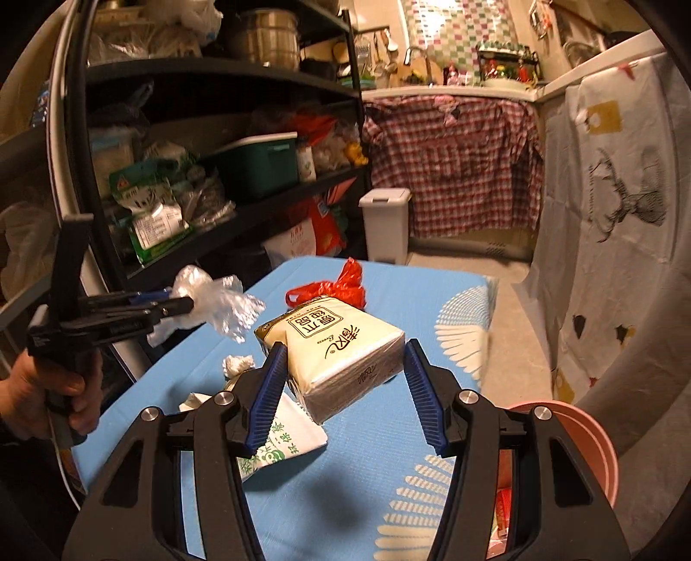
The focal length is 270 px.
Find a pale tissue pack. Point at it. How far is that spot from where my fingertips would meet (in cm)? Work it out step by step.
Where the fingertips would meet: at (347, 356), depth ≈ 12.9 cm
Pale tissue pack: at (341, 351), depth ≈ 10.9 cm
Forward = object depth − fingertip depth = 10.9 − 12.9 = -2.0 cm
Right of the fingertips ≈ -0.3 cm
Down from the fingertips ≈ -0.8 cm
Distance = √(forward² + right² + down²) = √((-2.0)² + (-0.3)² + (-0.8)²) = 2.2 cm
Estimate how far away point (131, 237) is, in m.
0.36
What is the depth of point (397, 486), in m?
0.19
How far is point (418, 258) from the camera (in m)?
1.28
